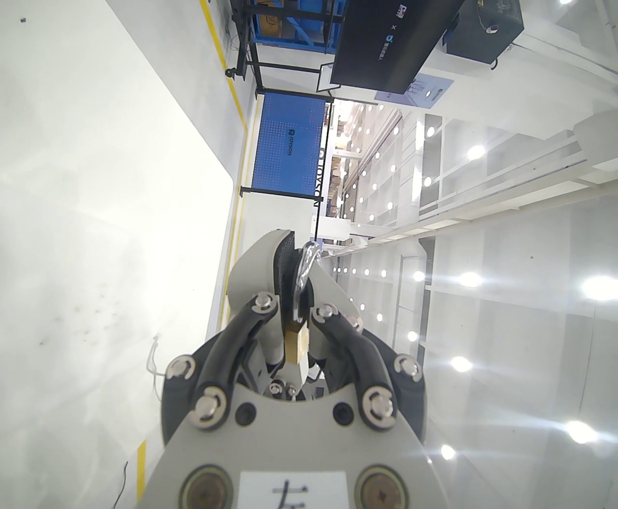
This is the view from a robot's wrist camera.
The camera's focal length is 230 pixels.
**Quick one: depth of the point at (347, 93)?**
Around 2.94 metres.

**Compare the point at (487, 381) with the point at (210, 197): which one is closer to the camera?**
The point at (210, 197).

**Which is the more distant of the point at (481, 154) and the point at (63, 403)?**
The point at (481, 154).

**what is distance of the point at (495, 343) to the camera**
Around 4.36 metres.

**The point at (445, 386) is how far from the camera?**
Around 5.20 metres.

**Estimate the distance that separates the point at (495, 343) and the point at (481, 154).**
Around 3.95 metres.

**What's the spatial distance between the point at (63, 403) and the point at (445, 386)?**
Around 6.83 metres.

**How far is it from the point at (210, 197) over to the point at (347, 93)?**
Around 3.21 metres.

